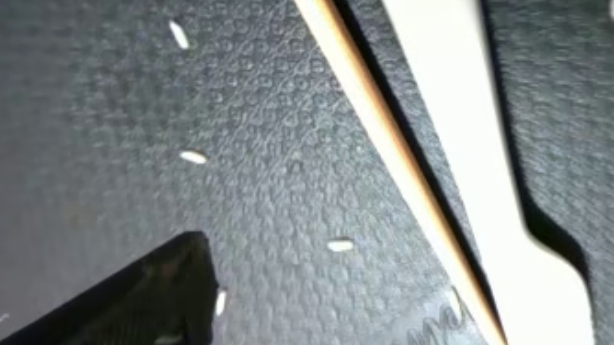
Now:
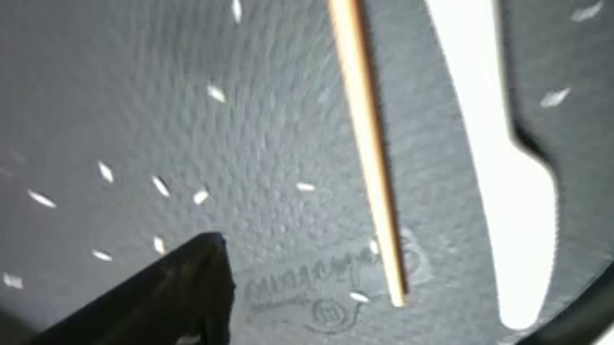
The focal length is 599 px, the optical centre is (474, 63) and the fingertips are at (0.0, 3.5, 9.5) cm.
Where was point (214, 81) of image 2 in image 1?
[184, 139]
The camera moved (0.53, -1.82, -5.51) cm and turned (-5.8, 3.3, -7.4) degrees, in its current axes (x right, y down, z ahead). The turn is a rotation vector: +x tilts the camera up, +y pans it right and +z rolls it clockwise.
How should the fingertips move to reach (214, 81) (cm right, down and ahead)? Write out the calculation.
Same point in image 1: (184, 139)
Lens distortion: small
Without the rotation = (184, 139) rotated by (5.8, -3.3, 7.4) degrees = (138, 38)
Parallax in x = 138 - 214 = -76 px
Pixels from centre = 138 - 474 = -336 px
Depth = (focal length × move right - pixels from centre × move ahead) / parallax = (599 × 0.53 - (-336) × (-5.51)) / (-76) = (317.47 - 1851.36) / (-76) = -1533.89 / (-76) = 20.2 cm
Right of the camera = (x - centre x) × depth / focal length = (214 - 474) × 20.2 / 599 = -8.8 cm
Down from the camera = (y - centre y) × depth / focal length = (81 - 63) × 20.2 / 599 = 0.6 cm
Offset = (right, down, depth) - fingertips = (-8.8, 0.6, 20.2) - (0.0, 3.5, 9.5) = (-8.8, -2.9, 10.7) cm
Between the fingers? no
